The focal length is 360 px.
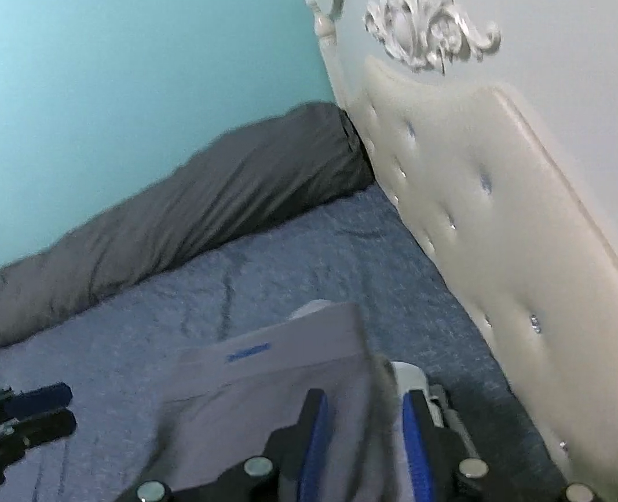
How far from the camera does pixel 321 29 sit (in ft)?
3.13

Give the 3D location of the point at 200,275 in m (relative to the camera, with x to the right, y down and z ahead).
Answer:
(-0.279, 0.057, 0.885)

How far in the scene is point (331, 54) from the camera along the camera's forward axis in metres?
1.00

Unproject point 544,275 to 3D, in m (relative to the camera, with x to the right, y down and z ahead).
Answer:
(0.188, 0.014, 0.241)

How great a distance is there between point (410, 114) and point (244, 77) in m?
0.80

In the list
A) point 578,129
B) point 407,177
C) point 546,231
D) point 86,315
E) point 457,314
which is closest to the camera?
point 578,129

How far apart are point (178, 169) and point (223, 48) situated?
41.8 cm

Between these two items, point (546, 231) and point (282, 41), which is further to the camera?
point (282, 41)

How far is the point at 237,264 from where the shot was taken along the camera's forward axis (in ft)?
2.84

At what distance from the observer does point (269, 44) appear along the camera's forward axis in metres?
1.01

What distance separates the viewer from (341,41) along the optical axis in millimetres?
764

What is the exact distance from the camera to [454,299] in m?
0.51

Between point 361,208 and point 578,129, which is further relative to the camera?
point 361,208

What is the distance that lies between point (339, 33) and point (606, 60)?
758 millimetres

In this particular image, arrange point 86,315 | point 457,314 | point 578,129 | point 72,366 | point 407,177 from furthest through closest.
point 86,315, point 72,366, point 407,177, point 457,314, point 578,129

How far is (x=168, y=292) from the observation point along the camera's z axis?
0.89m

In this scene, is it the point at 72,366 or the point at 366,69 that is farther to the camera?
the point at 72,366

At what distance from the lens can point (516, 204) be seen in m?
0.26

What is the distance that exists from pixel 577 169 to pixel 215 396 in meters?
0.29

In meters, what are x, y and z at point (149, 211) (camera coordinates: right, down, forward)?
(-0.471, -0.130, 0.977)

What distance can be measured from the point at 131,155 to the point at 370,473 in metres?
1.30

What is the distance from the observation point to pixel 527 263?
26.5 cm

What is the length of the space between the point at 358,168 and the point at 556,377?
0.68 metres
